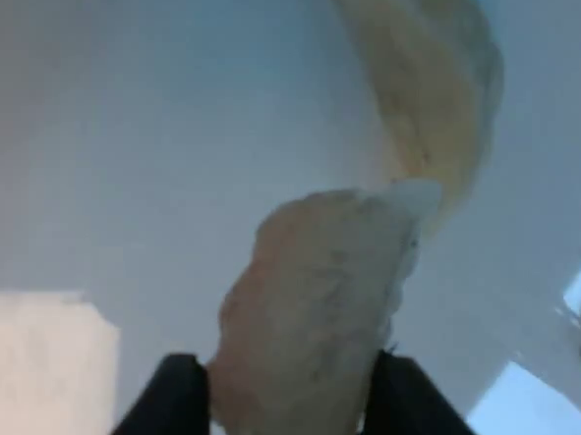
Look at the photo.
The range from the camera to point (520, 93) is 0.177 meters.
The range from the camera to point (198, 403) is 0.101 meters.
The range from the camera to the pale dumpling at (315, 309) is 0.106 meters.
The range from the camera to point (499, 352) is 0.187 meters.
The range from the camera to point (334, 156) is 0.171 meters.
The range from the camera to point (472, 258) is 0.181 meters.
